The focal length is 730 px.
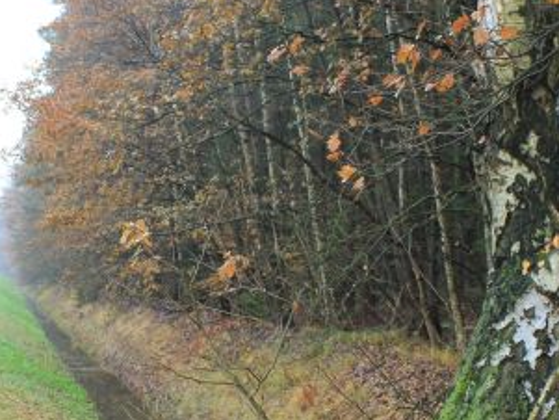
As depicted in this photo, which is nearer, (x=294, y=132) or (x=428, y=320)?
(x=428, y=320)

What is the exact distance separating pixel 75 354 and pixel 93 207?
836 cm

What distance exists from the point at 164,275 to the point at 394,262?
28.1ft

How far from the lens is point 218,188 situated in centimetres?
1261

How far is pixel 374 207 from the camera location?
41.9 ft

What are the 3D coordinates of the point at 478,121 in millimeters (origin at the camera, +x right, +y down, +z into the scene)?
(943, -416, 3638)

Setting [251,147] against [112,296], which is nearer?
[251,147]

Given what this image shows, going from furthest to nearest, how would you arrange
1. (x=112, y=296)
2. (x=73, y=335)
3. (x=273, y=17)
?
1. (x=73, y=335)
2. (x=112, y=296)
3. (x=273, y=17)

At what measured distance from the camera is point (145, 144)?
1325 centimetres

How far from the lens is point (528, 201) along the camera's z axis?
150 inches

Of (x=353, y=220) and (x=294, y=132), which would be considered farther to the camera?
(x=294, y=132)

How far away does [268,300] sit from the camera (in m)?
13.5

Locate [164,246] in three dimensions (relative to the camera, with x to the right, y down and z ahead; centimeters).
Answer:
(-242, 77, 1518)

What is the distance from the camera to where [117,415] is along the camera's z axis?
1361 cm

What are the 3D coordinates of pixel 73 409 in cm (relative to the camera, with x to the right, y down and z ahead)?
(-380, 368, 1306)

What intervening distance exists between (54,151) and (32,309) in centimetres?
2597

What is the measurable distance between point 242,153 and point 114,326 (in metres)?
8.63

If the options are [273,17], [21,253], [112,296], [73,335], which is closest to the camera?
[273,17]

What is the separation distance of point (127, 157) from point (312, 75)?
13.8ft

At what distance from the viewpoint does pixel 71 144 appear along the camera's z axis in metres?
14.6

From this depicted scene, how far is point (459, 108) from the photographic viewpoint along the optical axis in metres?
3.89

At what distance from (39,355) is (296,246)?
9.67m

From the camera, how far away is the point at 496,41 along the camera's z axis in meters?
3.48
